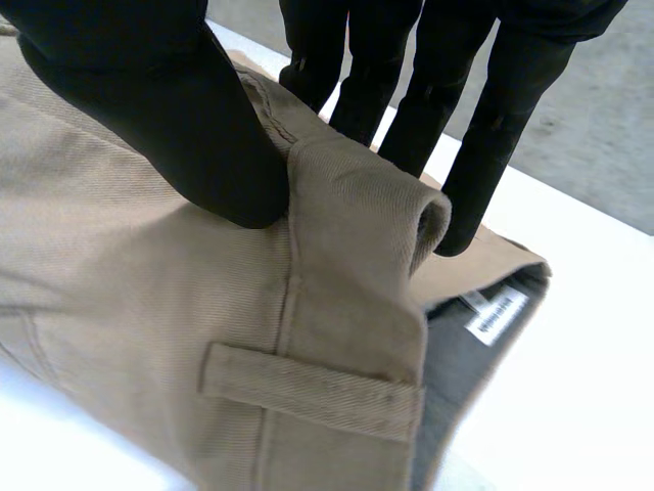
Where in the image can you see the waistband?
(359, 194)

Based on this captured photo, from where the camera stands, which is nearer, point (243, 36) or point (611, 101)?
point (611, 101)

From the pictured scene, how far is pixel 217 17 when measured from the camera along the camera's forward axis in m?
0.860

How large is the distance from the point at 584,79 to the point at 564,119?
0.182 feet

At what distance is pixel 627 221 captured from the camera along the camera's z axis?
56.8 centimetres

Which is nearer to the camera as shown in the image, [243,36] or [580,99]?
[580,99]

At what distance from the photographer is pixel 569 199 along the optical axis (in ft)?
1.855

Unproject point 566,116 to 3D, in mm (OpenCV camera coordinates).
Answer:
(348, -180, 571)

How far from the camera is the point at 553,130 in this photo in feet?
1.932

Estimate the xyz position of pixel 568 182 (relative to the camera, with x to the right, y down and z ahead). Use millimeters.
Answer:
(369, -90, 601)

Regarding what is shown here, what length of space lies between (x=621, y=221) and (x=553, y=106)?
0.628 ft

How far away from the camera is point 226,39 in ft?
2.648

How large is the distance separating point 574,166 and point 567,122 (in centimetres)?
6.5

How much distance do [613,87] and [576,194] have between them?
5.96 inches

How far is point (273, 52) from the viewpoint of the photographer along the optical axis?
80.1cm

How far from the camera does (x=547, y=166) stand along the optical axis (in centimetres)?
61.2

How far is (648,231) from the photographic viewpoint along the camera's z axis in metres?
0.555
